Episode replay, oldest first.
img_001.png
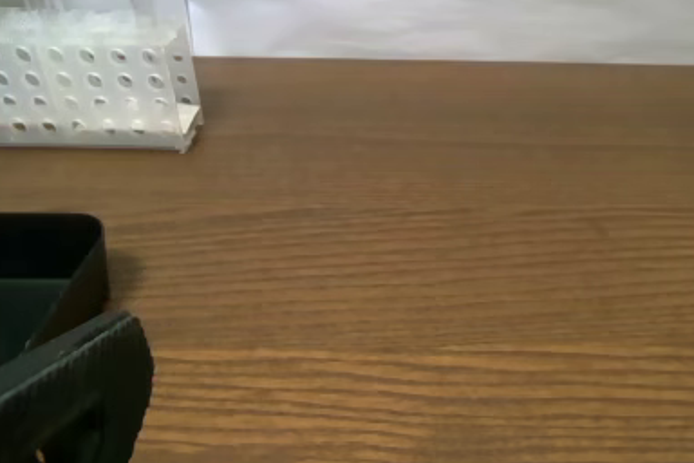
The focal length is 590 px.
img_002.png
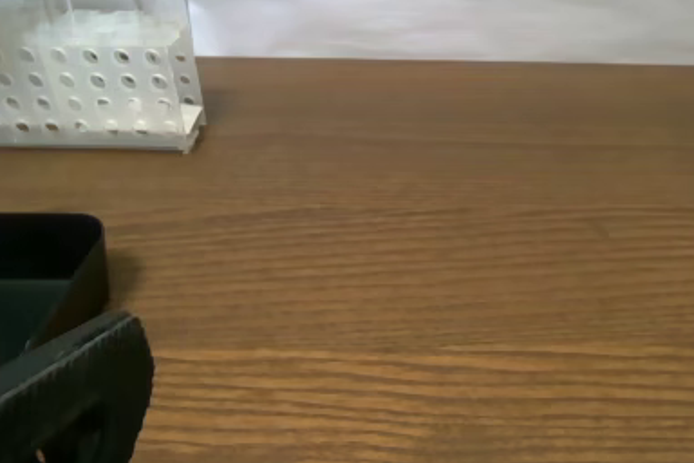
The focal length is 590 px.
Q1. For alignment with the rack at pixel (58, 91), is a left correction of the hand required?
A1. yes

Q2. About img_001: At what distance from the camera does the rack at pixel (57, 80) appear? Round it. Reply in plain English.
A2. Seen from the camera, the rack at pixel (57, 80) lies at a depth of 42 cm.

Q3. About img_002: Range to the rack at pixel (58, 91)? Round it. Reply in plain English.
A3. Looking through the camera, the rack at pixel (58, 91) is about 43 cm away.

